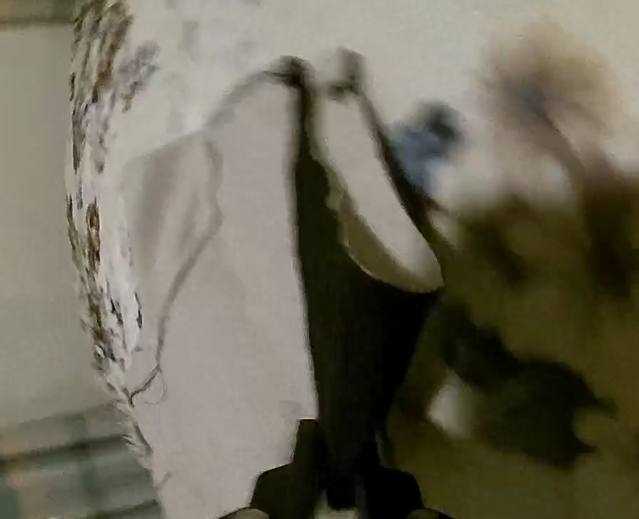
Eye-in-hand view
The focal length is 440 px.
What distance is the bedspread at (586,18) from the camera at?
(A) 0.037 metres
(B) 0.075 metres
(B) 0.075 metres
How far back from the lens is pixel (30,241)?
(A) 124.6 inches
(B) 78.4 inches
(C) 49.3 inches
(C) 49.3 inches
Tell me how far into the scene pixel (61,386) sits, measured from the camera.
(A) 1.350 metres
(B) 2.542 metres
(A) 1.350 metres
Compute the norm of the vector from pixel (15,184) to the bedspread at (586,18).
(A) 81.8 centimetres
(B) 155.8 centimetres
(B) 155.8 centimetres
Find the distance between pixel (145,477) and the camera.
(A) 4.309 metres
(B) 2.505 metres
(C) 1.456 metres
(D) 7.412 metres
(C) 1.456 metres
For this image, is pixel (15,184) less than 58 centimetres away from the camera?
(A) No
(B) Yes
(A) No
